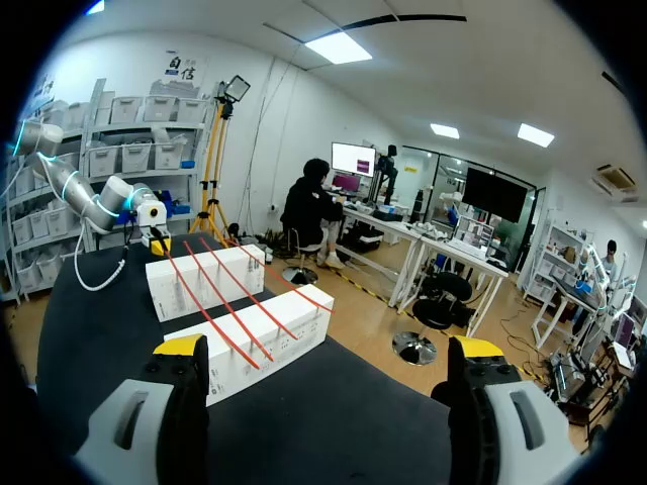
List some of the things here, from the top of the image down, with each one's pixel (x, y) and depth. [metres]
1. white plastic bin: [189, 110]; 1.273 m
2. computer monitor: [357, 160]; 2.362 m
3. black monitor: [501, 197]; 1.396 m
4. white desk: [400, 230]; 1.744 m
5. white rectangular box: [171, 300]; 0.333 m
6. white rectangular box: [229, 373]; 0.228 m

